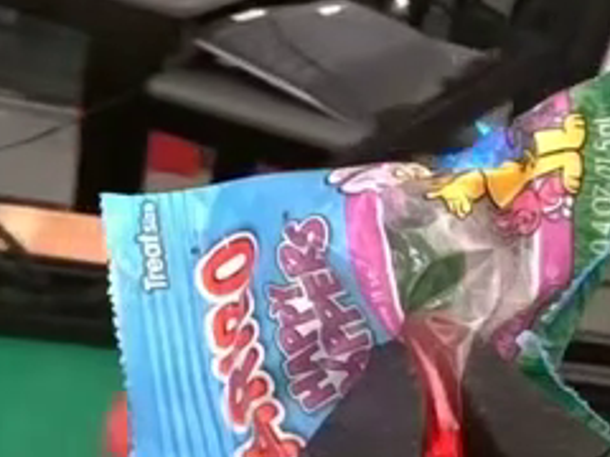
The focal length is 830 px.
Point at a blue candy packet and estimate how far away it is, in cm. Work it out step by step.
Location: (291, 267)
Edge pixels: (127, 378), (605, 257)
Apparent size = √((605 − 127)² + (378 − 257)²) = 493 px
Real size ≈ 6.7 cm
Distance from the camera = focal length × real size / apparent size = 830 × 6.7 / 493 = 11.3 cm
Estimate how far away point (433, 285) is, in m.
0.109
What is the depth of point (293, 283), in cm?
11.4
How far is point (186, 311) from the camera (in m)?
0.117
